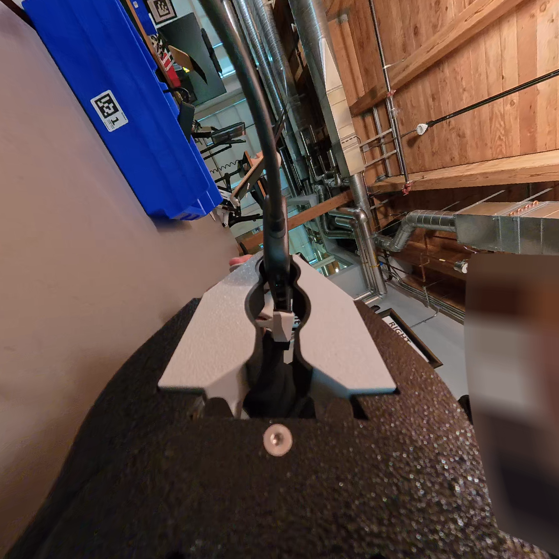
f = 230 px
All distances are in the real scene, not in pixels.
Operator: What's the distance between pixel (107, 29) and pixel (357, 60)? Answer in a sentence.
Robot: distance from pixel (107, 29) to pixel (357, 60) is roughly 471cm
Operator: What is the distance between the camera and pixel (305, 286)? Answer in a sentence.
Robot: From the viewpoint of this photo, pixel (305, 286) is 10cm away.
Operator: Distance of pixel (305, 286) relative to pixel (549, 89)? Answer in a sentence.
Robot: The actual distance between pixel (549, 89) and pixel (305, 286) is close to 311cm.
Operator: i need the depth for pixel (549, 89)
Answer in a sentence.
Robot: In this image, the depth of pixel (549, 89) is roughly 184cm.
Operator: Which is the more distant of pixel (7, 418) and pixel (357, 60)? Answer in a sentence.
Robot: When pixel (7, 418) and pixel (357, 60) are compared by camera distance, the farther is pixel (357, 60).
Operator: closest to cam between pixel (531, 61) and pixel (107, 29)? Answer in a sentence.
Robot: Between pixel (531, 61) and pixel (107, 29), the one that comes first in depth is pixel (107, 29).
